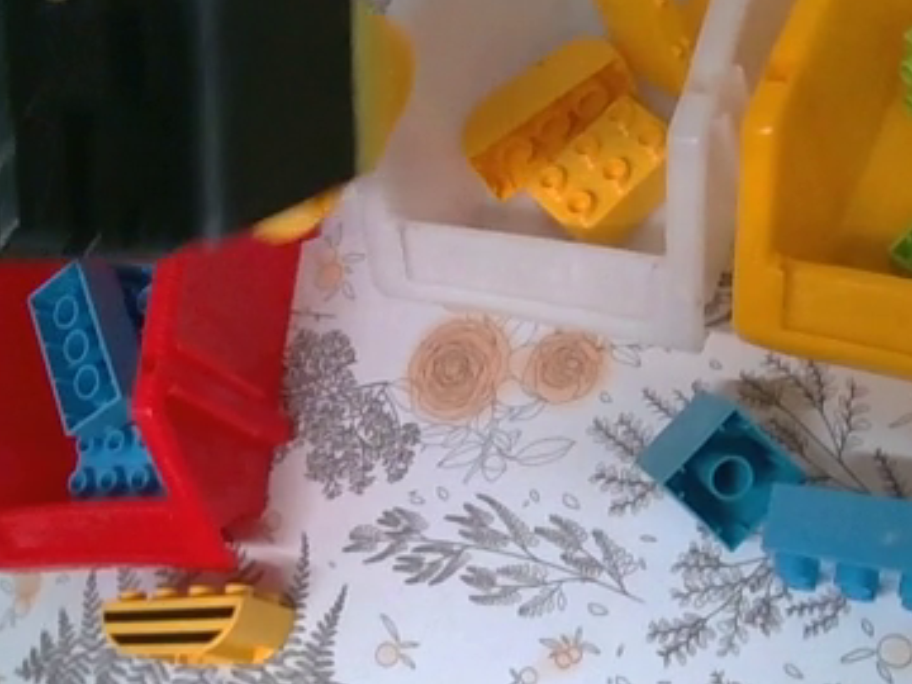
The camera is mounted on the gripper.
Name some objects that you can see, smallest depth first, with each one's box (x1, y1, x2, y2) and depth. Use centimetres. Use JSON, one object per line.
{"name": "blue toy brick", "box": [638, 393, 806, 550], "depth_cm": 28.5}
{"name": "yellow toy brick", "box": [529, 96, 666, 246], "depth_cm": 33.4}
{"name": "yellow toy brick", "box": [101, 585, 294, 666], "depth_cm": 33.5}
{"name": "yellow toy brick", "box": [464, 38, 631, 200], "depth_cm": 34.6}
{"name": "blue toy brick", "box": [28, 261, 139, 438], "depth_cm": 38.4}
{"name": "blue toy brick", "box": [68, 423, 162, 499], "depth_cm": 38.7}

